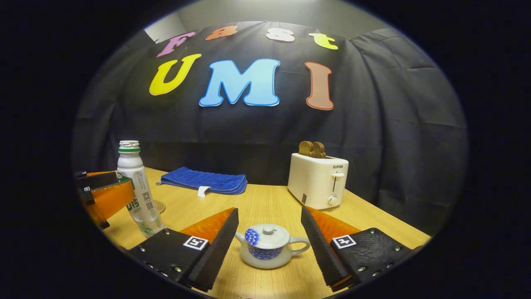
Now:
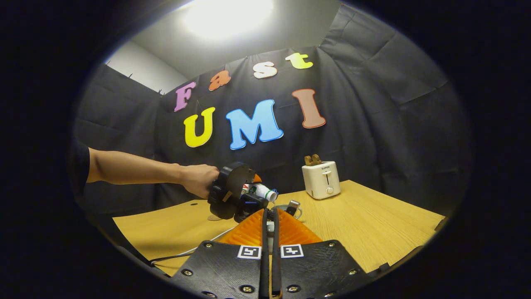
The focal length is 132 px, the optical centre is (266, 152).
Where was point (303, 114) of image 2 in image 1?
[310, 89]
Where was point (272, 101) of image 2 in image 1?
[277, 62]
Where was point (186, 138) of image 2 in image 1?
[151, 83]
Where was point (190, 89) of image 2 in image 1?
[185, 38]
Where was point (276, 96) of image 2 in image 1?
[284, 59]
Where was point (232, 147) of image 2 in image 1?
[202, 102]
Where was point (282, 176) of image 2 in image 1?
[259, 159]
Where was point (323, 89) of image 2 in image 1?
[340, 75]
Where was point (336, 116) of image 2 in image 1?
[346, 107]
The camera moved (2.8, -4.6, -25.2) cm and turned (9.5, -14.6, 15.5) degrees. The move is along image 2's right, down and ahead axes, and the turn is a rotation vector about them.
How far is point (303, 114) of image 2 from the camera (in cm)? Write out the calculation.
Same point in image 1: (310, 89)
Lens distortion: too large to triangulate
Depth ≈ 80.2 cm
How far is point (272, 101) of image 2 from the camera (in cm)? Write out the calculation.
Same point in image 1: (277, 62)
Lens distortion: too large to triangulate
Depth ≈ 85.3 cm
